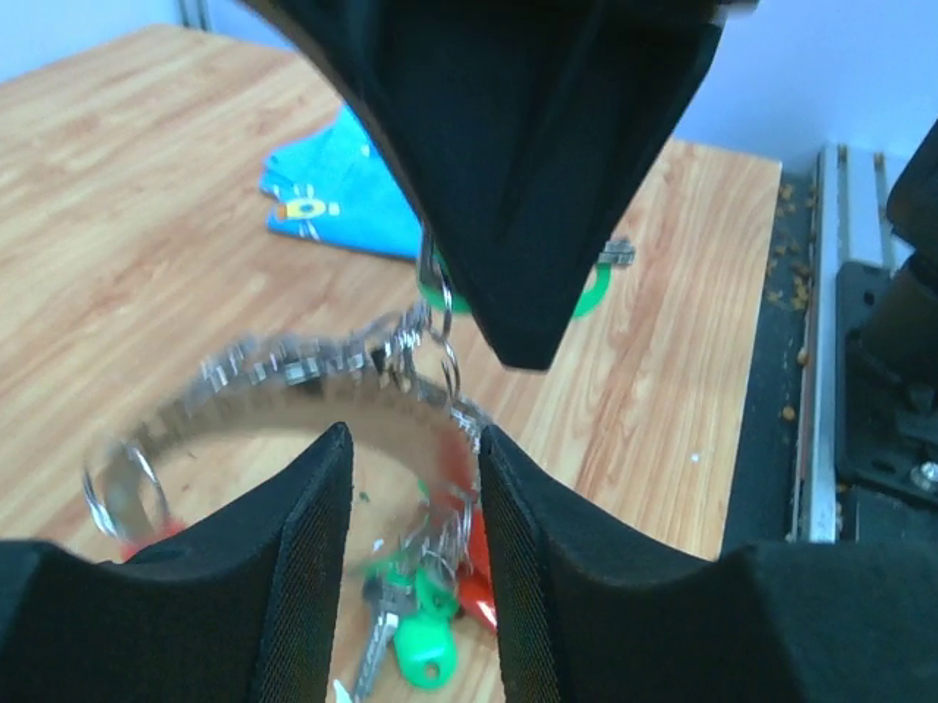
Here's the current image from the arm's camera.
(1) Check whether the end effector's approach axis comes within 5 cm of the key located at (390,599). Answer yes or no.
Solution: no
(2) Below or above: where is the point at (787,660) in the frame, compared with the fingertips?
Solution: below
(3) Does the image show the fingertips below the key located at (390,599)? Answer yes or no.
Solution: no
